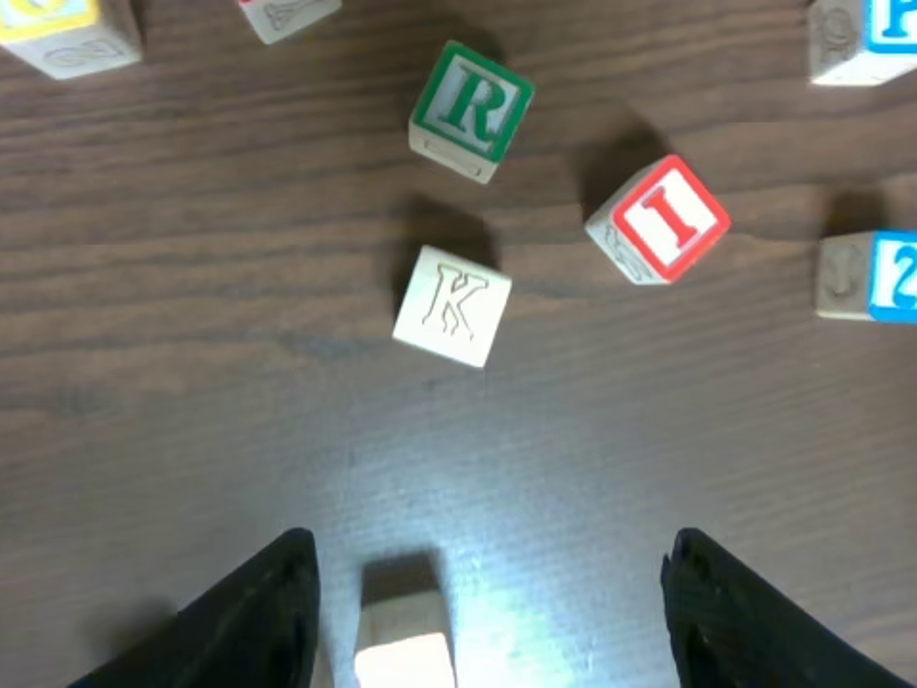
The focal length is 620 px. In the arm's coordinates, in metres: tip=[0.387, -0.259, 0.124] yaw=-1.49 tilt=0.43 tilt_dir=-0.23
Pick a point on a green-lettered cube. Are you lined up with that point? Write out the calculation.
Green-lettered cube: at (476, 96)
Spot straight below the gripper: (434, 421)
Error right in the image: about 0.010 m
Error up in the image: about 0.104 m
Image right, in the arm's axes = (cos(yaw), sin(yaw)) = (cos(-1.49), sin(-1.49)) = (0.081, -0.997)
Image up, in the arm's axes = (-sin(yaw), cos(yaw)) = (0.997, 0.081)
Move = error right * image right + error up * image up = 0.010 * (0.081, -0.997) + 0.104 * (0.997, 0.081) = (0.104, -0.002) m
Goal = tip + move = (0.387, -0.259) + (0.104, -0.002) = (0.491, -0.261) m
Length of the move = sqrt(0.104^2 + (-0.002)^2) = 0.104 m
Lined up (within 0.02 m)? 0.104 >= 0.02, so no
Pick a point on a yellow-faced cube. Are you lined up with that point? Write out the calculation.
Yellow-faced cube: at (73, 37)
Spot straight below the gripper: (434, 421)
Error right in the image: about -0.105 m
Error up in the image: about 0.117 m
Image right, in the arm's axes = (cos(yaw), sin(yaw)) = (cos(-1.49), sin(-1.49)) = (0.081, -0.997)
Image up, in the arm's axes = (-sin(yaw), cos(yaw)) = (0.997, 0.081)
Move = error right * image right + error up * image up = -0.105 * (0.081, -0.997) + 0.117 * (0.997, 0.081) = (0.108, 0.114) m
Goal = tip + move = (0.387, -0.259) + (0.108, 0.114) = (0.495, -0.145) m
Length of the move = sqrt(0.108^2 + 0.114^2) = 0.157 m
Lined up (within 0.02 m)? 0.157 >= 0.02, so no
